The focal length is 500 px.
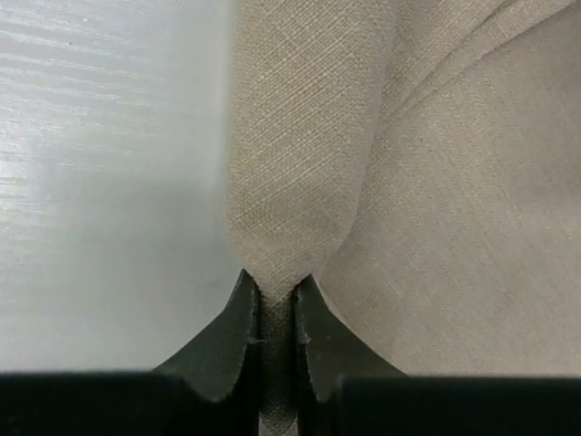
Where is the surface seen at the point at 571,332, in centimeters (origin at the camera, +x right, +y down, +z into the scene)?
(12.1, 4.9, 21.5)

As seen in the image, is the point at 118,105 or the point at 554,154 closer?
the point at 118,105

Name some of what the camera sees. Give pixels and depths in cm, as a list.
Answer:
- napkin (454,163): 17.1 cm

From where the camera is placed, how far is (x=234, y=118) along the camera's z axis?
0.143 meters

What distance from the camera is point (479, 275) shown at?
18.8cm

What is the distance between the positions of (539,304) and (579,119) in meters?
0.074

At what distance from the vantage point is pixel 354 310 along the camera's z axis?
17.4cm

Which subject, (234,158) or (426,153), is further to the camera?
(426,153)

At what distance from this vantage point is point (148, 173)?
0.139 meters

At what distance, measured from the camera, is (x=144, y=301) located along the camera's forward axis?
14.8 centimetres

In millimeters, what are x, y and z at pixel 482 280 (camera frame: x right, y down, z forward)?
(73, 23, 190)

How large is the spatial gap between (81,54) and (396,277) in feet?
0.398

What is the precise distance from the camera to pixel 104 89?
0.130 metres

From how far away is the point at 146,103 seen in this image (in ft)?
0.440

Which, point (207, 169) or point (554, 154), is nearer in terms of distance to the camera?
point (207, 169)

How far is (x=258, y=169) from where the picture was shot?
14.8 cm

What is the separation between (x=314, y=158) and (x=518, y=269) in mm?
104

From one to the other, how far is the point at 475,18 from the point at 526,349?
135 mm
